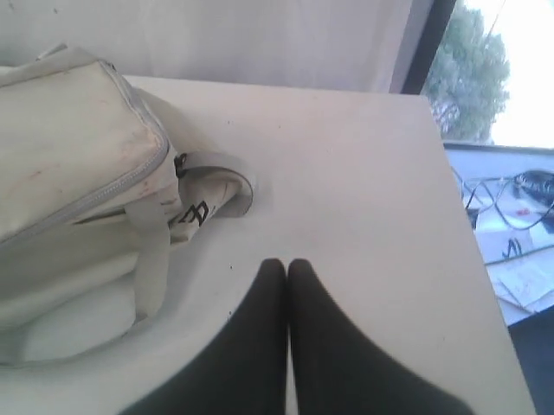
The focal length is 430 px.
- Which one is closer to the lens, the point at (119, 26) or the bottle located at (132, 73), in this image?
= Bottle not found
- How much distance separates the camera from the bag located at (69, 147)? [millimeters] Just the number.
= 463
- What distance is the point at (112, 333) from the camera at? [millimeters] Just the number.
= 465
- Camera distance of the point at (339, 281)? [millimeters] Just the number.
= 527
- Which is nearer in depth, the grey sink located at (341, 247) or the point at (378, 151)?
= No grey sink visible
